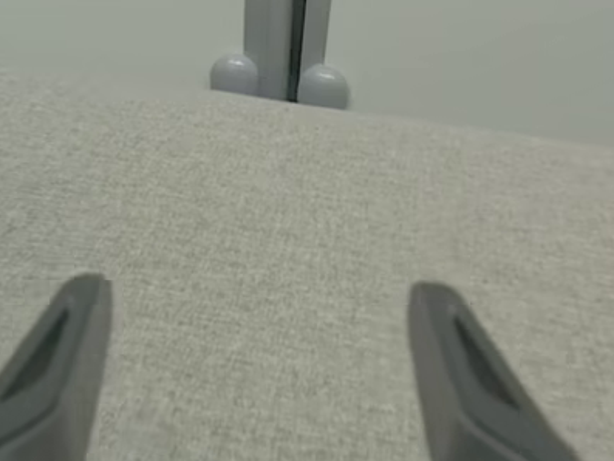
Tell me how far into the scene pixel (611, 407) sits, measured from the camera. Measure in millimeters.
Along the camera's viewing axis, pixel (611, 407) is 179 mm out.
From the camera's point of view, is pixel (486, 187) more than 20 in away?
Nope.
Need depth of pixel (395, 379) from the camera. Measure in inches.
Pixel (395, 379) sits 7.0 in from the camera.
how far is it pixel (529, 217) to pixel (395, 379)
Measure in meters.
Taking depth into account, pixel (529, 217) and pixel (395, 379) are 0.092 m apart.
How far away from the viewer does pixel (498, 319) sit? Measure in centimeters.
The z-distance from the camera to pixel (498, 319) is 19.9 cm.
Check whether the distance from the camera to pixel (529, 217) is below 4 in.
Nope.
